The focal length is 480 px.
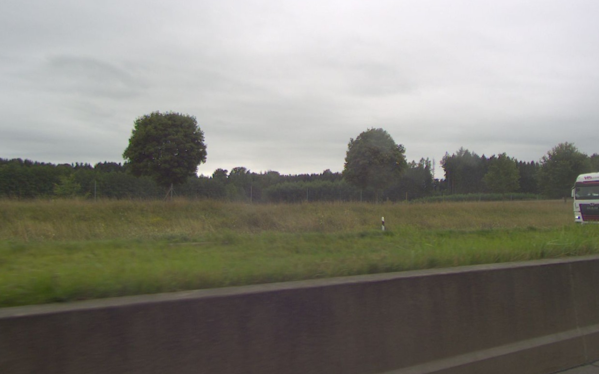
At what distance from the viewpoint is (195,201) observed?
98.4ft

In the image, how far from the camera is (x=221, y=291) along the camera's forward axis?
2.97 metres

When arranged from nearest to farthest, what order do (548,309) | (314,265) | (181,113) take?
(314,265) → (548,309) → (181,113)

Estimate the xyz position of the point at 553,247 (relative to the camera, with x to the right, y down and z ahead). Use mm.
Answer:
(2796, 641, 5419)

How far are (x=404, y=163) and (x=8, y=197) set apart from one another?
36.3 m

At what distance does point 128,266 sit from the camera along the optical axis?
3539 mm

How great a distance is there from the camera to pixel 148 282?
2789mm

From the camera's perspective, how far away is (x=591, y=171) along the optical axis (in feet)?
108

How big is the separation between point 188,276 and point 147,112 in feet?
124

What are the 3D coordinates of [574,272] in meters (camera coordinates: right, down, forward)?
(2.67, 0.80, 4.80)

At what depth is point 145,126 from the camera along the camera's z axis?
36.5 meters

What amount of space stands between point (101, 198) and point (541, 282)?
26631 mm

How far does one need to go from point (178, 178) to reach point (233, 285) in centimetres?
3809

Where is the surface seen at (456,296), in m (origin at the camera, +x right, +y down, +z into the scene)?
(1.22, 0.82, 3.79)

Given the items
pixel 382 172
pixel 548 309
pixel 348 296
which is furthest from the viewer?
pixel 382 172

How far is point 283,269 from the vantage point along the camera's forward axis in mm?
3320

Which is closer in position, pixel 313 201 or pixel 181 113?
pixel 313 201

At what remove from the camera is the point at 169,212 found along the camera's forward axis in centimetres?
2758

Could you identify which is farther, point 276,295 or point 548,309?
point 548,309

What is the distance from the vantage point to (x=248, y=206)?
31.4 meters

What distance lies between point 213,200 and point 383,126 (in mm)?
24609

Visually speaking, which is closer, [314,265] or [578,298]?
[314,265]

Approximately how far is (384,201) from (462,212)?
700 cm
